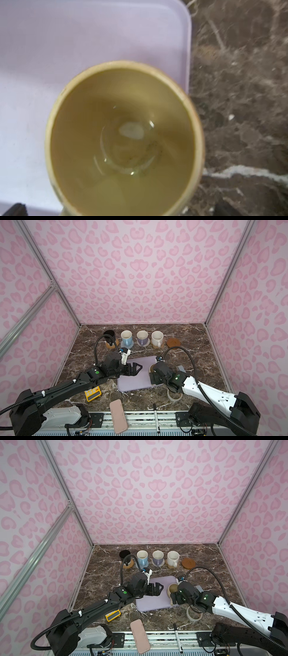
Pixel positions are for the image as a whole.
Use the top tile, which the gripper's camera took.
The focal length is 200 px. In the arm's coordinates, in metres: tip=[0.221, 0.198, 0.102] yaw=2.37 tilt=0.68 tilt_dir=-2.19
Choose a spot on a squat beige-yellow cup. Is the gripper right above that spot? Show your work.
Squat beige-yellow cup: at (124, 146)
Spot straight below the gripper: (128, 179)
Gap right in the image ~ -0.004 m
Gap up in the image ~ 0.028 m
Image right, in the arm's axes = (cos(yaw), sin(yaw)) = (cos(2.37), sin(2.37)) = (-0.717, 0.697)
Image up, in the arm's axes = (-sin(yaw), cos(yaw)) = (-0.697, -0.717)
Move = gap right * image right + gap up * image up = -0.004 * (-0.717, 0.697) + 0.028 * (-0.697, -0.717) = (-0.017, -0.023) m
Target = tip + move = (0.221, 0.198) + (-0.017, -0.023) = (0.204, 0.175) m
Length of the move = sqrt((-0.017)**2 + (-0.023)**2) = 0.029 m
Lined up (within 0.02 m)? 0.029 >= 0.02, so no
